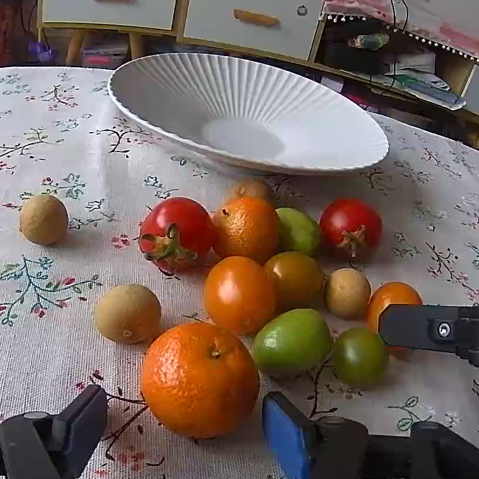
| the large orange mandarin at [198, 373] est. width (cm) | 4.1 |
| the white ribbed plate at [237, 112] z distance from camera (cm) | 34.0 |
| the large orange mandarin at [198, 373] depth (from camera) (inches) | 5.5 |
